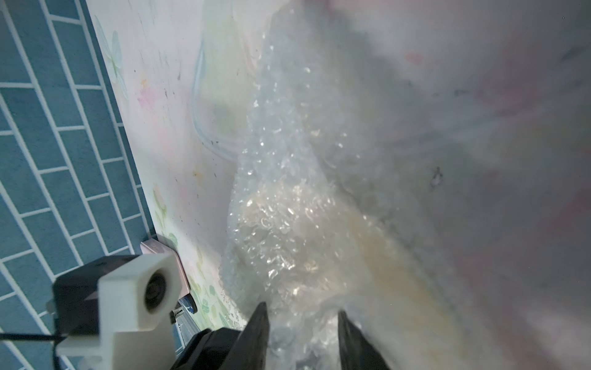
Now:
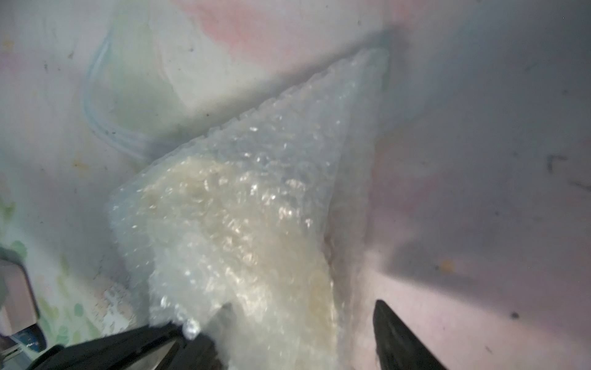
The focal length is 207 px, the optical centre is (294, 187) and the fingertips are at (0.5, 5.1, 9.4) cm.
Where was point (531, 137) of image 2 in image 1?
out of view
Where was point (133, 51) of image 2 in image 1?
[222, 54]
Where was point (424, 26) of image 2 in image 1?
out of view
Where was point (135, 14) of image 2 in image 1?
[219, 11]
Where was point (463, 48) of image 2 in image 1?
out of view
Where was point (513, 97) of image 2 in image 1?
out of view
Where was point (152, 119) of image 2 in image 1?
[244, 122]
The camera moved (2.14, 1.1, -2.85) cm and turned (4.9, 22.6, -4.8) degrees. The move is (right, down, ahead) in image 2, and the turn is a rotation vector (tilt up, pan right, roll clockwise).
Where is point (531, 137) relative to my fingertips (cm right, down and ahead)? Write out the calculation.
Match in image 1: out of view, so can't triangulate
Depth ≈ 8.1 cm
Right of the camera = (x - centre x) · depth / focal length = (531 - 294) · 8.1 / 207 = 9.3 cm
Down from the camera = (y - centre y) · depth / focal length = (137 - 187) · 8.1 / 207 = -2.0 cm
From the fingertips = (right, down, depth) - fingertips = (9.3, -2.0, 8.1) - (0.5, 5.1, 9.4) = (8.8, -7.1, -1.3) cm
Would the fingertips close on that exact spot? no
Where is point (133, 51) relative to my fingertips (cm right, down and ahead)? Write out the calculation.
Match in image 1: (222, 54)
Lens distortion: small, but non-square pixels can throw off triangulation
Depth ≈ 14.7 cm
Right of the camera ≈ -11.5 cm
Down from the camera ≈ -9.0 cm
From the fingertips = (right, down, depth) - fingertips = (-11.5, -9.0, 14.7) - (0.5, 5.1, 9.4) = (-12.0, -14.1, 5.3) cm
Would the fingertips close on that exact spot? no
